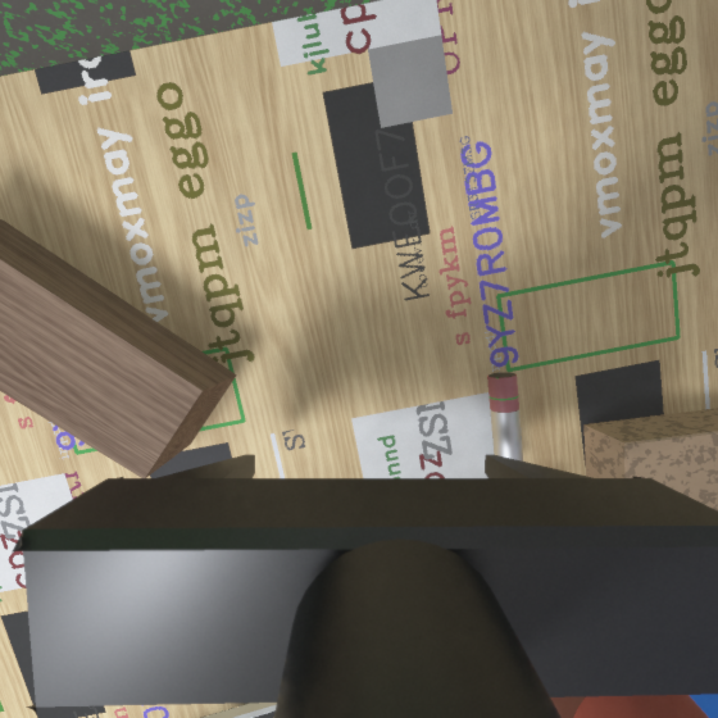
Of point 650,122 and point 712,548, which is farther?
point 650,122

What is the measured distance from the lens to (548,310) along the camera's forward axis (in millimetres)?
172

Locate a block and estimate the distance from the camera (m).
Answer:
(98,360), 0.132 m

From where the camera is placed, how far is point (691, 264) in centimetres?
17.1

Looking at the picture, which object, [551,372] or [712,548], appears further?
[551,372]

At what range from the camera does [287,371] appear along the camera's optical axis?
174mm

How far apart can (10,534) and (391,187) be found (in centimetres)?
28.5

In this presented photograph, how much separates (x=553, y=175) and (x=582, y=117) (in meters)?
0.030

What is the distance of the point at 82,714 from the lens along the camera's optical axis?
0.197 m

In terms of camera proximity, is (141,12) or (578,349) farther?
(141,12)

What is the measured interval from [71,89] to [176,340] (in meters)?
0.131

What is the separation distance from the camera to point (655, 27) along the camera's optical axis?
157mm

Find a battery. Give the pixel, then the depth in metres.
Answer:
(505, 414), 0.165 metres

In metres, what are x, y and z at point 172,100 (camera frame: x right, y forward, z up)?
(-0.091, 0.157, 0.127)

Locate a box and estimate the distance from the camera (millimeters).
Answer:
[659, 451], 153 millimeters

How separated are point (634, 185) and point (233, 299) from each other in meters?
0.216

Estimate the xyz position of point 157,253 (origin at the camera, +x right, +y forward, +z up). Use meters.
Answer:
(-0.104, 0.166, 0.055)

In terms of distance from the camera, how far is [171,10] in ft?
1.222

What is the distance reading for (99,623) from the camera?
0.217ft

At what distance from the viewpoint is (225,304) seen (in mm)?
169
